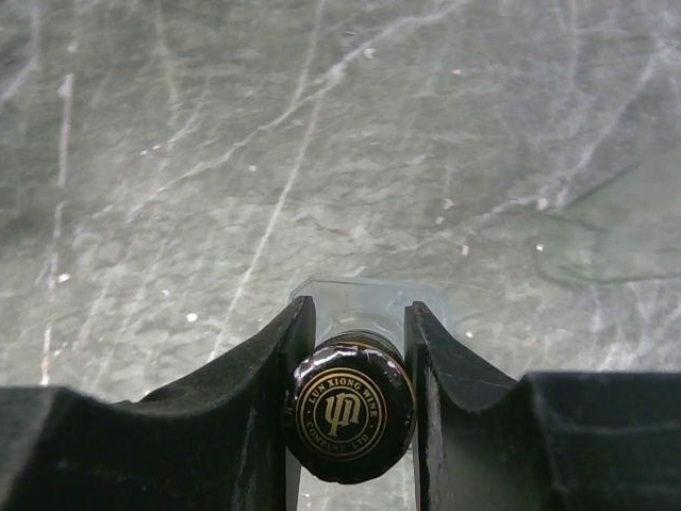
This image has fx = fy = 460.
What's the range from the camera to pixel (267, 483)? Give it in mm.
90 mm.
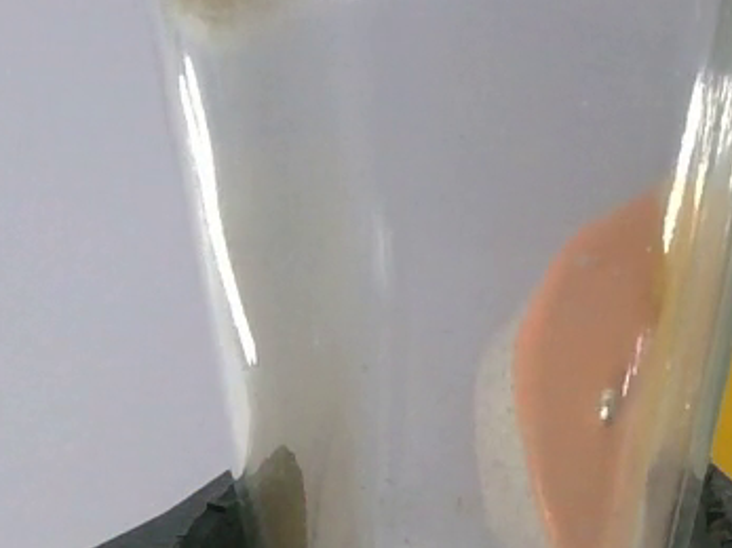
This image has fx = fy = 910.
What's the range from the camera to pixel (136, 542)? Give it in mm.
104 mm.
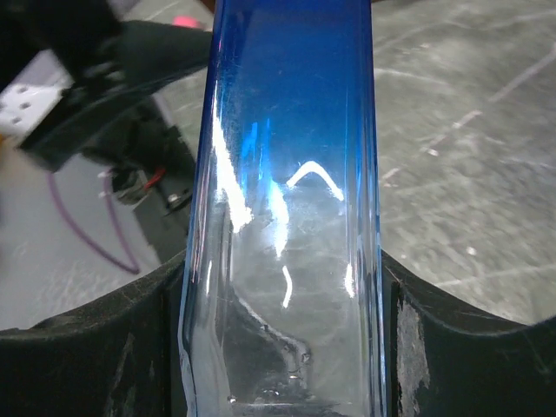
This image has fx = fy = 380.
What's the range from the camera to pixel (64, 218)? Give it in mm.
647 mm.
